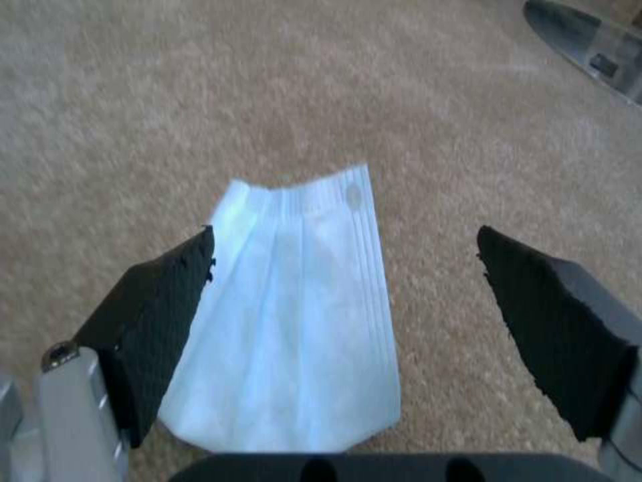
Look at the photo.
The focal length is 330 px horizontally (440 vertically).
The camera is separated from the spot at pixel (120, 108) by 9.4 in.
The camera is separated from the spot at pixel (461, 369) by 7.5 in.
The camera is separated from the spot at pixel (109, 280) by 6.6 in.
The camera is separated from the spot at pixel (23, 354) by 5.5 in.
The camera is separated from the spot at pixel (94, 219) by 7.2 in.
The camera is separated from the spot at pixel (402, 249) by 9.1 in.
